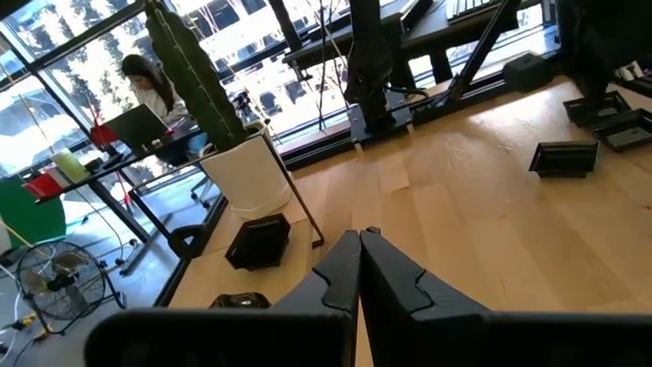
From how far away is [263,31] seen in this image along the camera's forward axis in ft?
9.75

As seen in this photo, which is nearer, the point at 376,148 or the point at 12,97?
the point at 376,148

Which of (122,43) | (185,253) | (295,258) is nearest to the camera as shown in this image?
(295,258)

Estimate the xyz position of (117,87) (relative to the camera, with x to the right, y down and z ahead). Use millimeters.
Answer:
(-2113, -996, 3263)

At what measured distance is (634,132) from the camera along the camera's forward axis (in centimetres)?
38.5

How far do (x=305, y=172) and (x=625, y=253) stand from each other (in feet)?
1.70

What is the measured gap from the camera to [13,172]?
3544 mm

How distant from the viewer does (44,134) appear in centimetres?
333.1

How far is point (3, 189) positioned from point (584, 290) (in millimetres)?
4417

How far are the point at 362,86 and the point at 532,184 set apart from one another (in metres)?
0.34

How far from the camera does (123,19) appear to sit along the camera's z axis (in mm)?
2984

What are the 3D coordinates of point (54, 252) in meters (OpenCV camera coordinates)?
(-1.946, 0.464, 2.310)

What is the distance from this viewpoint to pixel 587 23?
36.9cm

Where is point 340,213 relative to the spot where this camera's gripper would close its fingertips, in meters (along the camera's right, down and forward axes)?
(0.008, 0.023, 0.408)

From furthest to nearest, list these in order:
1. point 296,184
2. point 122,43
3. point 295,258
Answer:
point 122,43
point 296,184
point 295,258

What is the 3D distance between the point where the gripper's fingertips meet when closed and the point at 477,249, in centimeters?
29.1

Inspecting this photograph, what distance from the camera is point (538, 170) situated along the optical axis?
39.7 centimetres

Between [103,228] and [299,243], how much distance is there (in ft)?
12.16

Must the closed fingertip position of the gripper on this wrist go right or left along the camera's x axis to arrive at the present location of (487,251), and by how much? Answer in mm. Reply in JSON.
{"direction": "right", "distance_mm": 157}

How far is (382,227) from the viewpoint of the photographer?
44.7 centimetres

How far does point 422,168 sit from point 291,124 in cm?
296.9

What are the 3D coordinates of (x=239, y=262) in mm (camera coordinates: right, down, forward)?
(-107, 91, 395)

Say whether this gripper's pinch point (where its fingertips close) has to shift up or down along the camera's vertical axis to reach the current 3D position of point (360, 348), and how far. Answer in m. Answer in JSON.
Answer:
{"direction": "down", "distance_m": 0.135}

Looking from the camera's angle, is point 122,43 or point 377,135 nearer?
point 377,135

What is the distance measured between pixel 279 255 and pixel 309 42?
3.255 ft

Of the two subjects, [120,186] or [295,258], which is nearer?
[295,258]

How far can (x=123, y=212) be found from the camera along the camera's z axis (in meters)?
2.68
